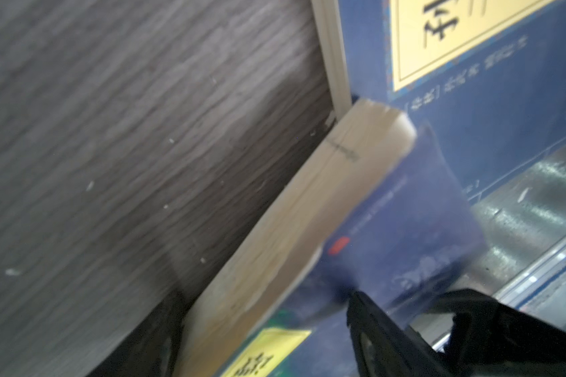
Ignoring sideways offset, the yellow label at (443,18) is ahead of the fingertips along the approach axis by 2.1 centimeters.
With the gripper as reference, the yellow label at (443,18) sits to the right.
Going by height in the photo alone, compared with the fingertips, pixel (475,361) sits lower.
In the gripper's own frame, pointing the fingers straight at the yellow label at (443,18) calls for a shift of 5.6 centimeters right and 9.8 centimeters up.
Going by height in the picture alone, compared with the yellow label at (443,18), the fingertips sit lower.
